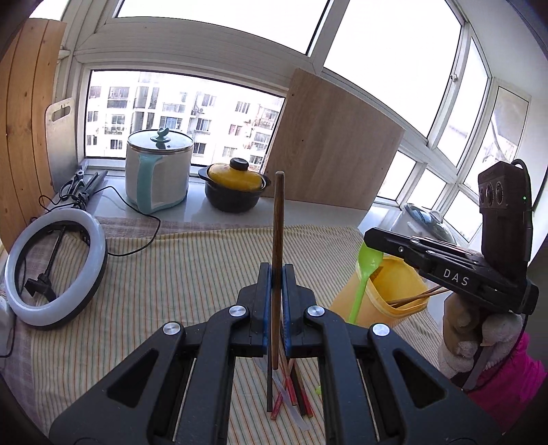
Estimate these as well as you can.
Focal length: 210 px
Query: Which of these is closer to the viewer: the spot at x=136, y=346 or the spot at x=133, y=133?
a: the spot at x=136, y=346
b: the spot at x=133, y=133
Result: a
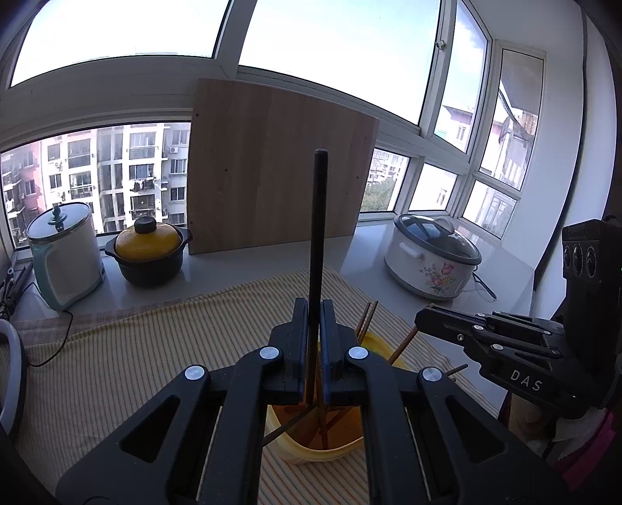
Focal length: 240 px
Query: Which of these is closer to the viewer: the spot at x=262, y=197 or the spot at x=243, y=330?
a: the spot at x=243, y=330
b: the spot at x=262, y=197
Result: a
